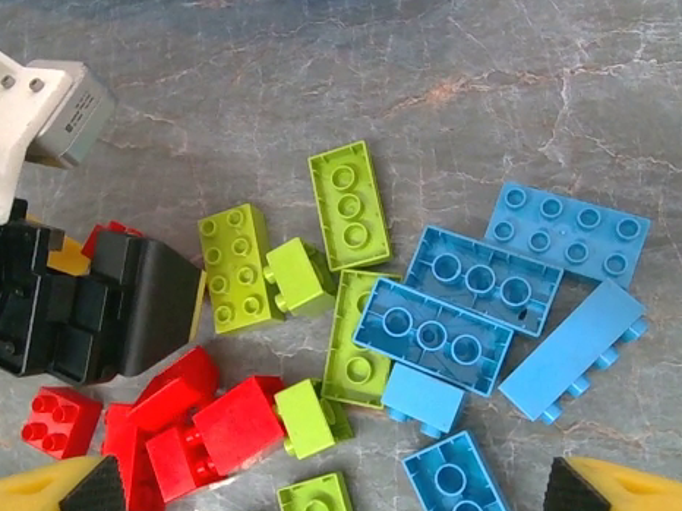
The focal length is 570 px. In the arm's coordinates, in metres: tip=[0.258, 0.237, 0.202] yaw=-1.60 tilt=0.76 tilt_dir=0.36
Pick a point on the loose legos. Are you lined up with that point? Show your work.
Loose legos: at (444, 316)
Going straight down, the gripper lands at: (461, 433)
Error right in the image ≈ -0.005 m
Error up in the image ≈ 0.050 m
Image right, in the arm's axes = (cos(yaw), sin(yaw)) = (cos(-1.60), sin(-1.60)) = (-0.029, -1.000)
Image up, in the arm's axes = (-sin(yaw), cos(yaw)) = (1.000, -0.029)
Move = error right × image right + error up × image up = -0.005 × (-0.029, -1.000) + 0.050 × (1.000, -0.029) = (0.050, 0.004) m
Goal = tip + move = (0.258, 0.237) + (0.050, 0.004) = (0.308, 0.241) m
Length of the move = √(0.050² + 0.004²) = 0.050 m
Lined up (within 0.02 m)? 0.050 ≥ 0.02, so no
